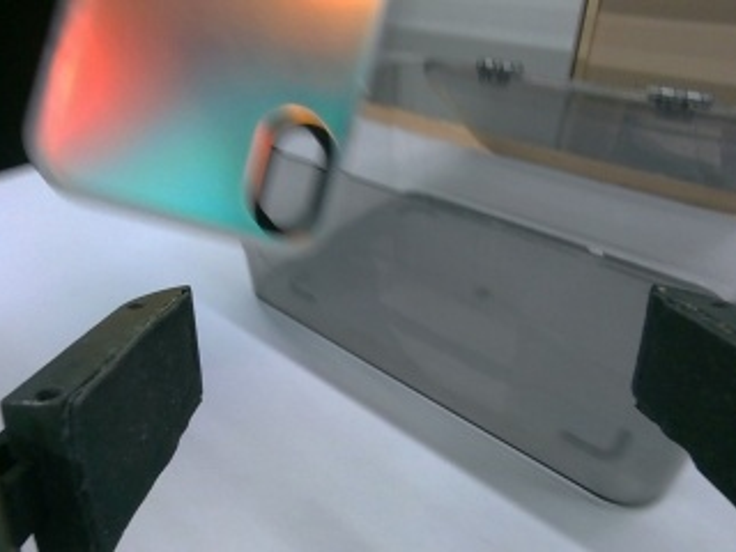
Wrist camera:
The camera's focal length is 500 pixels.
between the box located at (601, 231) and the spot at pixel (451, 369) which is further from camera
the box located at (601, 231)
between the spot at pixel (155, 387) and the spot at pixel (587, 426) which is further from camera
the spot at pixel (587, 426)
between the spot at pixel (362, 456) and the spot at pixel (90, 502) which is further from camera
the spot at pixel (362, 456)
